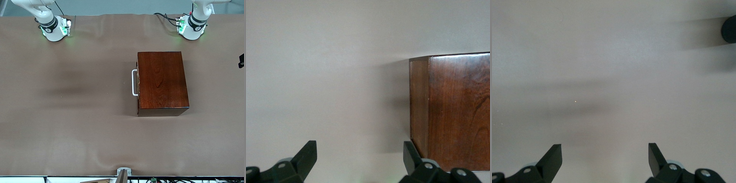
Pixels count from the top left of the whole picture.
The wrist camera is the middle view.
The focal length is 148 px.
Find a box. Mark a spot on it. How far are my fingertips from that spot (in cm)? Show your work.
Where the fingertips would meet: at (359, 148), depth ≈ 16.4 cm
Box: at (455, 110), depth ≈ 40.2 cm
Ahead = object depth − fingertip depth = 40.2 − 16.4 = 23.8 cm
Right of the fingertips ≈ 24.7 cm
Down from the fingertips ≈ -1.5 cm
Total distance = √(ahead² + right² + down²) = √(23.8² + 24.7² + (-1.5)²) = 34.3 cm
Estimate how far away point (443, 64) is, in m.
0.38
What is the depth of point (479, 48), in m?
0.57
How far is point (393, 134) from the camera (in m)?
0.64
